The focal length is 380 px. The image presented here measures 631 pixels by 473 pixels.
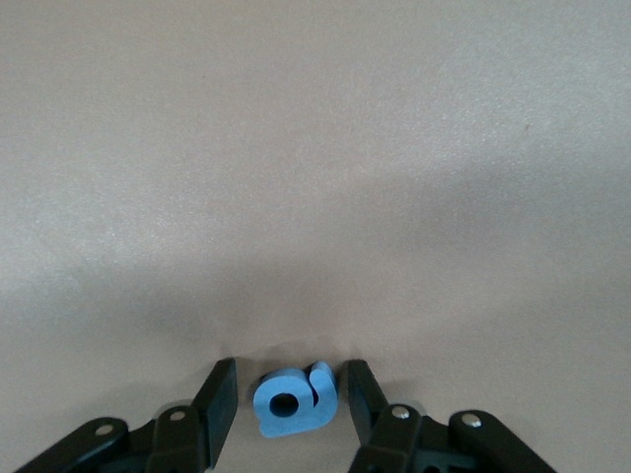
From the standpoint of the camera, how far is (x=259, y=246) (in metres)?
0.15

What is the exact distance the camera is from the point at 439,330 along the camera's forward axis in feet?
0.49

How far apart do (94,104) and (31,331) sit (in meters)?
0.10

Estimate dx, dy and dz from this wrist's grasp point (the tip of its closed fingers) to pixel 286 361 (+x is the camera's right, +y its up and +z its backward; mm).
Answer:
(-2, 10, 10)

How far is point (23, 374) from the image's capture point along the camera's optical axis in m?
0.16

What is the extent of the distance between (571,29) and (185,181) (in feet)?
0.52

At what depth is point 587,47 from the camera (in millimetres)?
141

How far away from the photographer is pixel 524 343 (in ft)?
0.49

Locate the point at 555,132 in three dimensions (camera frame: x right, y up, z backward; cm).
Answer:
(9.0, 4.0, -14.3)

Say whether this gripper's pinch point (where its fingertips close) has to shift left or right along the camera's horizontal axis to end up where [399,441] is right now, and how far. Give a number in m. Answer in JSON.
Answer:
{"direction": "right", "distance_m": 0.032}

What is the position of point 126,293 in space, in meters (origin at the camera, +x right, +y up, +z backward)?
(-0.078, -0.022, -0.155)

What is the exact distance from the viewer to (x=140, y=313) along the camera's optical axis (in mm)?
155

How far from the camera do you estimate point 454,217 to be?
0.482 feet

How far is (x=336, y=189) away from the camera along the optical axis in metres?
0.15

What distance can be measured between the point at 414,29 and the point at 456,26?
0.02 metres

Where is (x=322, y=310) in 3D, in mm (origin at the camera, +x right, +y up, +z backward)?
(2, -29, -152)

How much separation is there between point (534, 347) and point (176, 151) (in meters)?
0.16

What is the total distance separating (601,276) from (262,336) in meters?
0.13

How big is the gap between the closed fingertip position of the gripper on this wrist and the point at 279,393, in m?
0.01

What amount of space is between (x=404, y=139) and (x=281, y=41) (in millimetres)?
60

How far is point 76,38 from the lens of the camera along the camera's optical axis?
149mm

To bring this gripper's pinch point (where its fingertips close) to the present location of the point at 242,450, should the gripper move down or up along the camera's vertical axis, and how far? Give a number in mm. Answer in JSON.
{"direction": "down", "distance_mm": 28}
